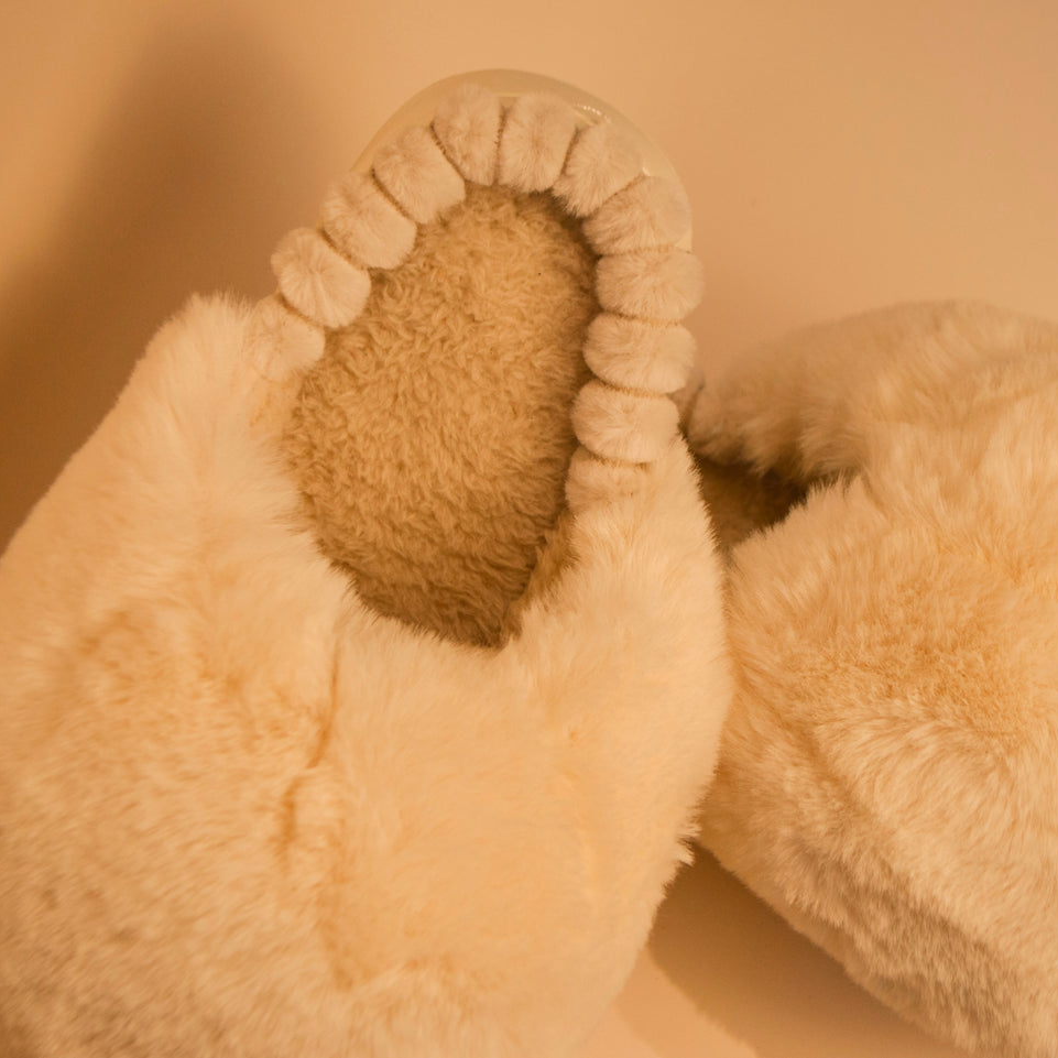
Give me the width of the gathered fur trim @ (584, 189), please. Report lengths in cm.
Somewhere near 9.7 cm.
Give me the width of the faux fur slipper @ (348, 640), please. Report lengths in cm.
Somewhere near 15.8 cm.
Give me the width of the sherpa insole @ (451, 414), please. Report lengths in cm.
Somewhere near 7.4 cm.
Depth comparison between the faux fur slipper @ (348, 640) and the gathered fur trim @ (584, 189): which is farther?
Probably the gathered fur trim.
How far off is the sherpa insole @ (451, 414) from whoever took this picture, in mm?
Close to 293 mm.
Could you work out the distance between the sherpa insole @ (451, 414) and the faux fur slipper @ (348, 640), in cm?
Straight line: 8.1 cm.
